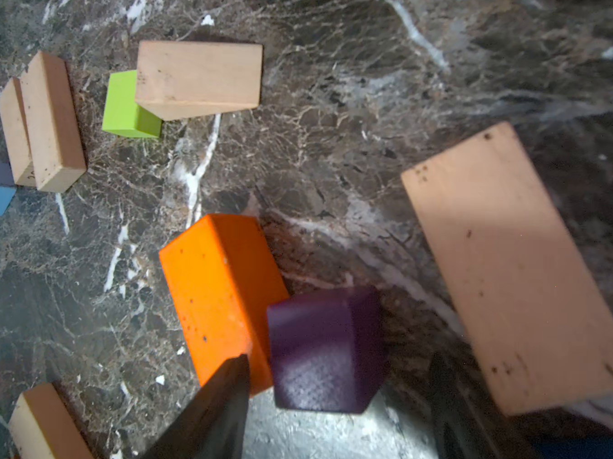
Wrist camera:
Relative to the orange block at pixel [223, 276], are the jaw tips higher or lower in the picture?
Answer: Lower.
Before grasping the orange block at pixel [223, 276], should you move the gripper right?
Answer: No.
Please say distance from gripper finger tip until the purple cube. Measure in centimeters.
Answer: 1.4 cm.
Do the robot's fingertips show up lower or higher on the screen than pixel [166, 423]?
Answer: Higher.
